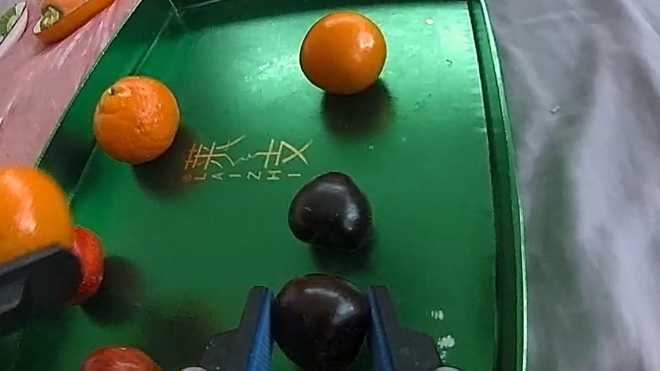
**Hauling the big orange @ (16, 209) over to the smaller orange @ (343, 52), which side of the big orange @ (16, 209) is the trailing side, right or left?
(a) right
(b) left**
b

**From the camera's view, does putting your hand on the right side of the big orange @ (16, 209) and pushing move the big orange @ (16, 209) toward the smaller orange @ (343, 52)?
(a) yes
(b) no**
b

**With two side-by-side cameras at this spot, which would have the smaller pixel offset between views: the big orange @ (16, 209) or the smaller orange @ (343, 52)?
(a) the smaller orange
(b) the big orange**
a

